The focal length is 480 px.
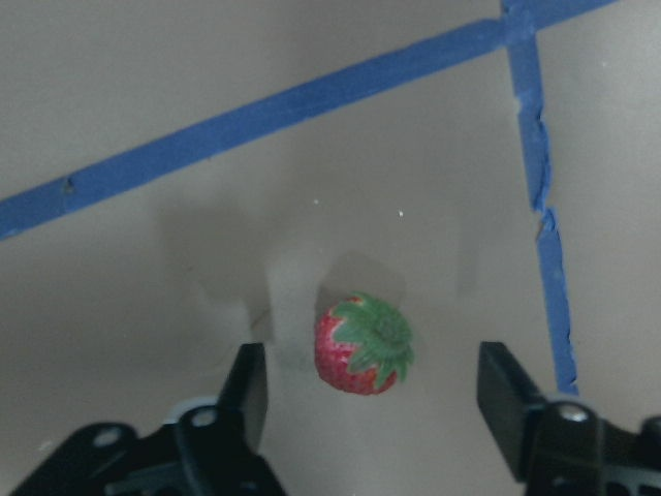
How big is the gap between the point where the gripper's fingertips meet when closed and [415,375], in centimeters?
3.4

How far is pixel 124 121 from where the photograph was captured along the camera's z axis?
0.129m

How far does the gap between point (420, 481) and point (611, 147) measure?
15.4 cm

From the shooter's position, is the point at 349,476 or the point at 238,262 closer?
the point at 238,262

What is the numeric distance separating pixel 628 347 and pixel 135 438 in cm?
20.0

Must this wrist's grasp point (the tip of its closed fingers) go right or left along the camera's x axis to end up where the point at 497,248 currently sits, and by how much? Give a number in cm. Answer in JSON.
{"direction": "right", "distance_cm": 4.5}

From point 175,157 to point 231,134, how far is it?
1.7cm

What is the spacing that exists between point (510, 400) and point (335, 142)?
0.086m

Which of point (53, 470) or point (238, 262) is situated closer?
point (53, 470)

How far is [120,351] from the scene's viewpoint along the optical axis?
0.153 meters

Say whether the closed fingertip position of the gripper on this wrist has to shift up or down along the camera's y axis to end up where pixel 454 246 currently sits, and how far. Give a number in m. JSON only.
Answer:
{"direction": "up", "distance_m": 0.039}

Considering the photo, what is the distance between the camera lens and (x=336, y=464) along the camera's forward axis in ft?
0.635

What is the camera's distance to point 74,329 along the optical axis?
14.7cm

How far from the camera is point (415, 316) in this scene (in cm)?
17.6

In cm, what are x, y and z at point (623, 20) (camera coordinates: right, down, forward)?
(9.0, -7.2, 15.3)

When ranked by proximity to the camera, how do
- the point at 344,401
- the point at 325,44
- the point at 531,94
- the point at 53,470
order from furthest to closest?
the point at 344,401
the point at 531,94
the point at 325,44
the point at 53,470

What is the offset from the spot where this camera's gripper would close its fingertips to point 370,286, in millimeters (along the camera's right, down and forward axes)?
(-1, -25, 7)

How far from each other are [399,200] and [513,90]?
5.0 centimetres

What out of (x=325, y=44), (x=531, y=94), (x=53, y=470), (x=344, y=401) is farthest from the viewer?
(x=344, y=401)

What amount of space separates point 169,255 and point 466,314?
4.22 inches

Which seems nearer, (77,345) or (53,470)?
(53,470)

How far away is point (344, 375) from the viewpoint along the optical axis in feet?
0.471

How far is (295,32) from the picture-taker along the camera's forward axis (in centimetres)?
13.1

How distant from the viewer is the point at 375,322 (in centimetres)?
14.6

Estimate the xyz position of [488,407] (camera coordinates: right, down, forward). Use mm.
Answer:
(44, 47, 141)

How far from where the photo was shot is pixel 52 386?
0.152 m

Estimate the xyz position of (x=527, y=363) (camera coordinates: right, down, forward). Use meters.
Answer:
(0.077, 0.048, 0.198)
